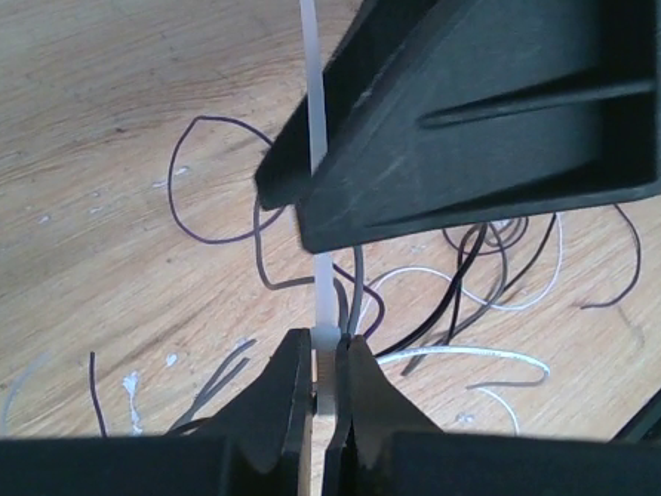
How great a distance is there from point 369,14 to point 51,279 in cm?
21.9

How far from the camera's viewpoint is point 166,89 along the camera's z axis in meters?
0.354

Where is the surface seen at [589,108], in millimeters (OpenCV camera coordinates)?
(59, -32, 134)

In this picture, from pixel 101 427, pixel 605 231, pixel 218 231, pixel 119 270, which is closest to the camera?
pixel 101 427

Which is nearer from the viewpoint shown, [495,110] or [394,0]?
[495,110]

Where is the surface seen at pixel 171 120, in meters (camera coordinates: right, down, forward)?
(-0.095, -0.076, 0.350)

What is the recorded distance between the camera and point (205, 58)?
36.9cm

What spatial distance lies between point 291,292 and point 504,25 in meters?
0.240

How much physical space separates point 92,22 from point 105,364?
203 millimetres

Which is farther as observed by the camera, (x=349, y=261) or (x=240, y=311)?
(x=349, y=261)

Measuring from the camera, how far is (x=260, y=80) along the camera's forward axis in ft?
1.238

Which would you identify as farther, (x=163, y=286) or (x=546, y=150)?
(x=163, y=286)

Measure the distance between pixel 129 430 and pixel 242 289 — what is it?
0.320 ft

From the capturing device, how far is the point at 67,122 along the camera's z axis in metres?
0.329

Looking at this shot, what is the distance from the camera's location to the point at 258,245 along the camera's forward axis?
13.66 inches

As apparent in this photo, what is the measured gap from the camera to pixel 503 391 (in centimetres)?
37.4

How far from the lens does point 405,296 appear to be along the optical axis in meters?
0.369

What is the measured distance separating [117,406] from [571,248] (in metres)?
0.325

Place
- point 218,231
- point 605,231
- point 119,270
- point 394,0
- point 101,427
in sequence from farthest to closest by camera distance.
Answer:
point 605,231 > point 218,231 > point 119,270 > point 101,427 > point 394,0

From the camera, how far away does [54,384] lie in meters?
0.289

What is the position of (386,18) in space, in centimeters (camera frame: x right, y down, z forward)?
(1.7, -7.0, 18.2)

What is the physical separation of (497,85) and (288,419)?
8.5cm

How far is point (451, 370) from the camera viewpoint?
36.6 cm
